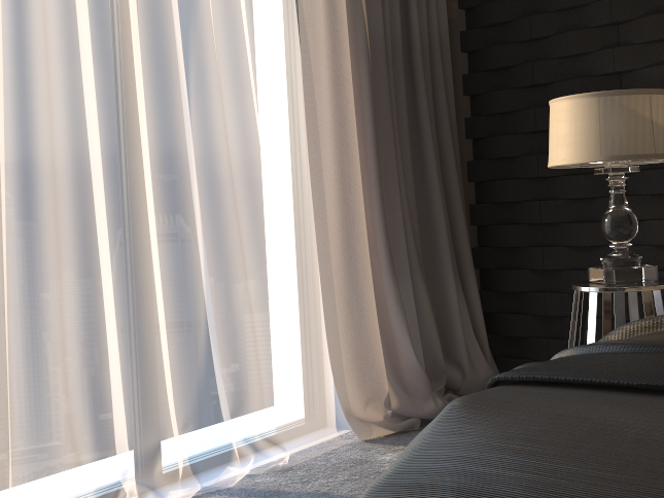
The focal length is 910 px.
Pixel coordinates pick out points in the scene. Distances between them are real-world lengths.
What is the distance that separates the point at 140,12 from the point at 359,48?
0.98m

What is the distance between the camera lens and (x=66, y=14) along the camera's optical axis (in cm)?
266

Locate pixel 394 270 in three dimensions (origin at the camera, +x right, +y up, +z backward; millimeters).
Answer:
(252, -84, -3621)

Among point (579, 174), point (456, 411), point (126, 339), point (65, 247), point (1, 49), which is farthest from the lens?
point (579, 174)

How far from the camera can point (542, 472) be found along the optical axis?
1302mm

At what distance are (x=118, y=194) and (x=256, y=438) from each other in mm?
996

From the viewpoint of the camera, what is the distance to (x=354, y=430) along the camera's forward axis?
355cm

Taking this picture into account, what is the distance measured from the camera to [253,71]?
333 centimetres

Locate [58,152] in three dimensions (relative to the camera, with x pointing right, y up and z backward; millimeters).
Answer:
(-770, 276, -2668)

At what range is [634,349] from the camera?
1622mm

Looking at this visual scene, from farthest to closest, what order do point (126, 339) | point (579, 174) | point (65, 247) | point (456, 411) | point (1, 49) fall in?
1. point (579, 174)
2. point (126, 339)
3. point (65, 247)
4. point (1, 49)
5. point (456, 411)

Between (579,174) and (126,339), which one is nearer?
(126,339)

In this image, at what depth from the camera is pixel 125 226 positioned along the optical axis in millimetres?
2838

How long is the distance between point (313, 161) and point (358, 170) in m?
0.20

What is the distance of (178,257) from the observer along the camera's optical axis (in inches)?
118

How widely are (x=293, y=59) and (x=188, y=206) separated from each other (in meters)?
0.81

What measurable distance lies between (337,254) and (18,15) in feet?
4.86

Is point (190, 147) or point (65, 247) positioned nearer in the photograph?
point (65, 247)

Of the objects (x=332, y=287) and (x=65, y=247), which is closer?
(x=65, y=247)

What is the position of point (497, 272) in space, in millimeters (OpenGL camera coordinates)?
(742, -105, -4017)

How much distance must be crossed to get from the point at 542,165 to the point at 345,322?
1077mm

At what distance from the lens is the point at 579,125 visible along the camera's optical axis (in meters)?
2.84

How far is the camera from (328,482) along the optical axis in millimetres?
3080
